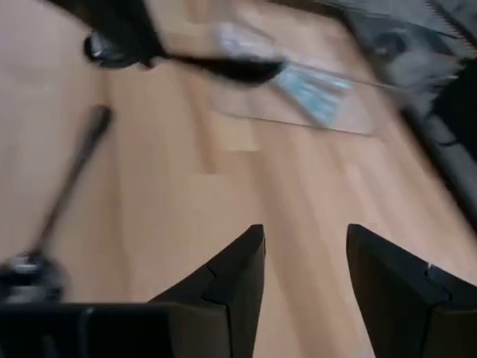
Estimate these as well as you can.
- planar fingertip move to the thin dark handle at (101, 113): Left: 16.8 centimetres; up: 1.2 centimetres.
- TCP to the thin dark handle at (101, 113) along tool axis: 18.9 centimetres.
